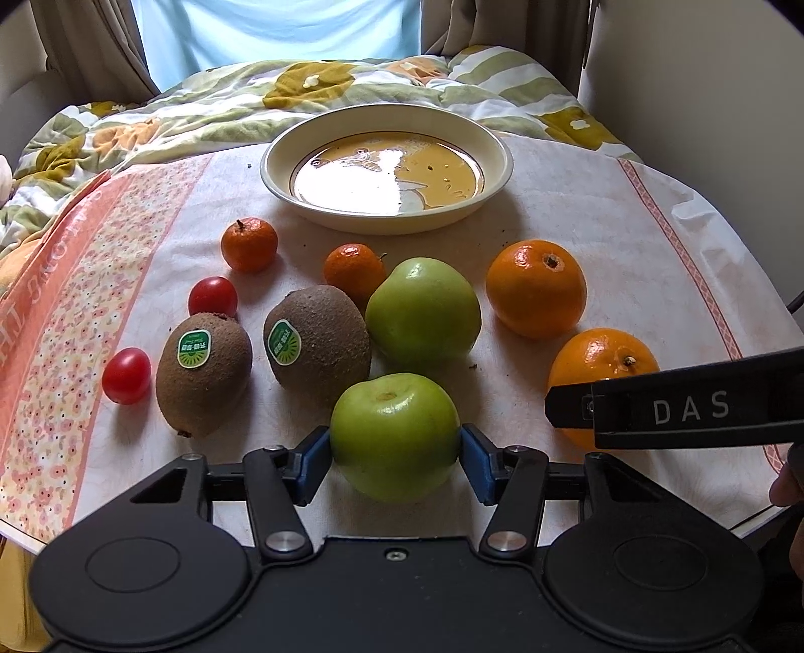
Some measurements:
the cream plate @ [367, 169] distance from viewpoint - 298mm.
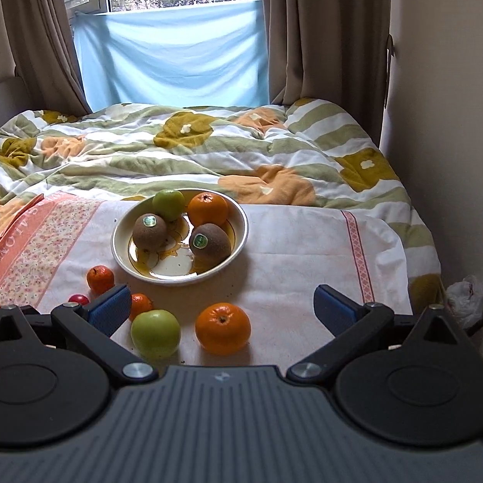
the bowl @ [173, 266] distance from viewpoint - 396mm.
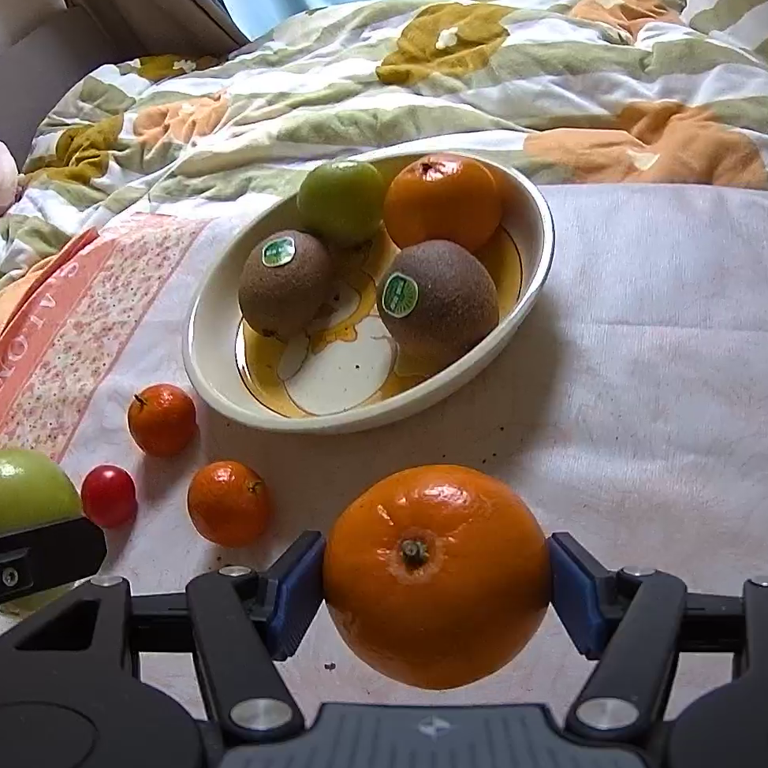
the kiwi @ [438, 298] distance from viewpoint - 243mm.
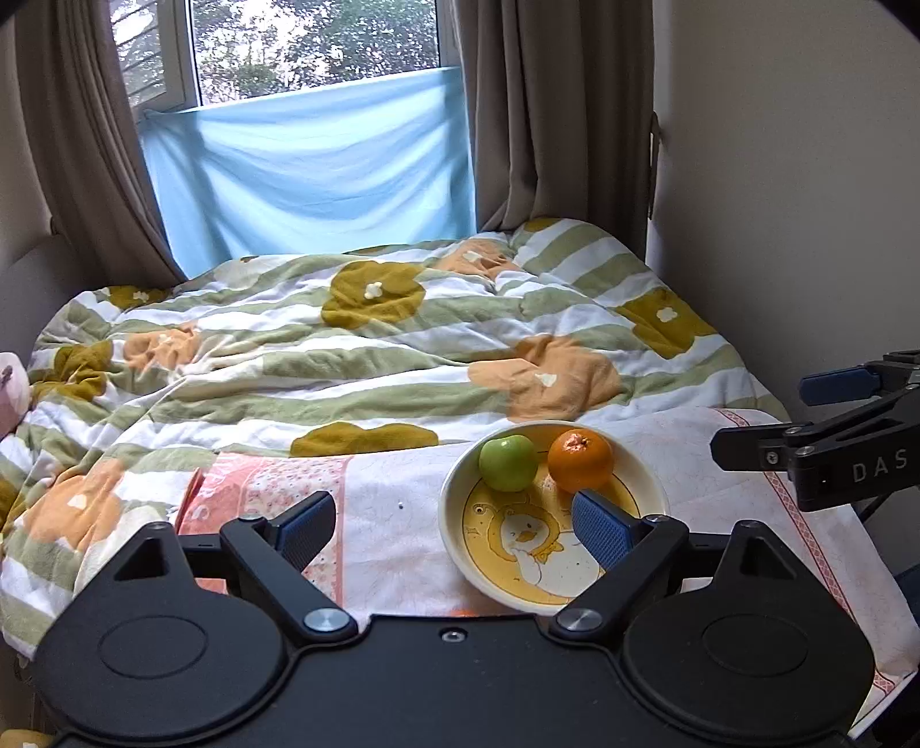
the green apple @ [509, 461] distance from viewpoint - 373mm.
